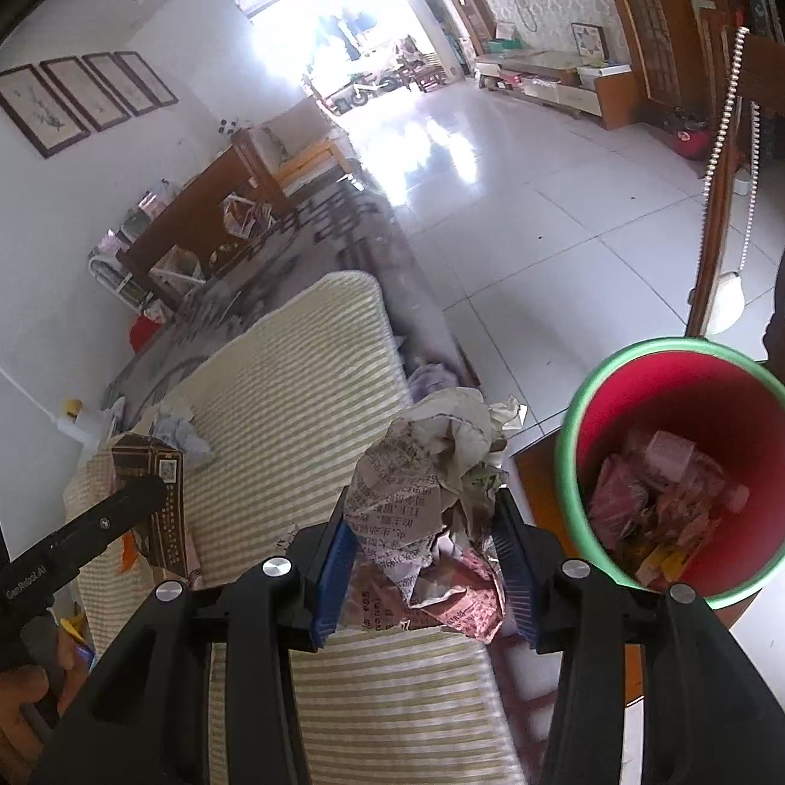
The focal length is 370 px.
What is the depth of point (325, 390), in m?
0.330
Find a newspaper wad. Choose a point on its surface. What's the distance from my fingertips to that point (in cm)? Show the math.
Where the fingertips would meet: at (428, 509), depth ≈ 12.9 cm
Newspaper wad: at (419, 505), depth ≈ 9.6 cm
Ahead = object depth - fingertip depth = 9.6 - 12.9 = -3.3 cm
Right of the fingertips ≈ -0.3 cm
Down from the fingertips ≈ -1.0 cm
Total distance = sqrt(ahead^2 + right^2 + down^2) = sqrt((-3.3)^2 + (-0.3)^2 + (-1.0)^2) = 3.5 cm
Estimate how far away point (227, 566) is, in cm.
28.7
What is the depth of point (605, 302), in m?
1.110
